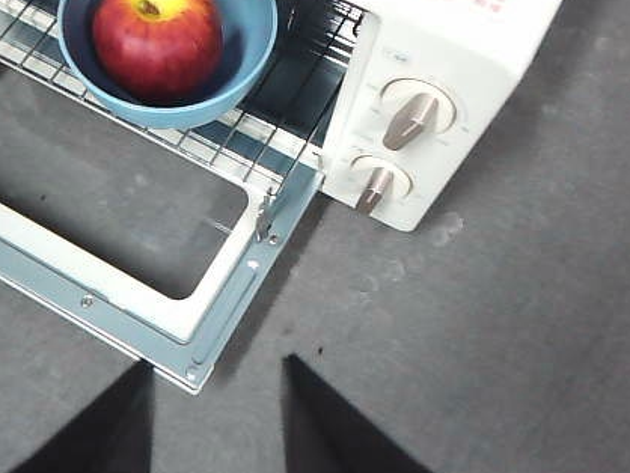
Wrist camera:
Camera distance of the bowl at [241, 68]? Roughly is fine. 39 centimeters
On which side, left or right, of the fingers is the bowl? right
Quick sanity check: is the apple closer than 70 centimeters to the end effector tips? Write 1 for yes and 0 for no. 1
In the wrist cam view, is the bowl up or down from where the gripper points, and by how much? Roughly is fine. up: 1 centimeter
